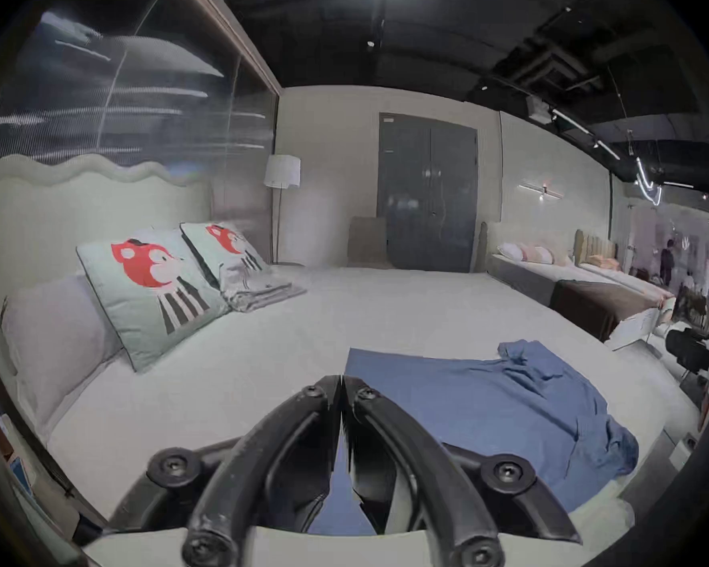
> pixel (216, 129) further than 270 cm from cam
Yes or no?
no
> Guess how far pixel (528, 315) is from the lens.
78 cm
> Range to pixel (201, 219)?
123 cm
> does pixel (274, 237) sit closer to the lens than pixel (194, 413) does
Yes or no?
no
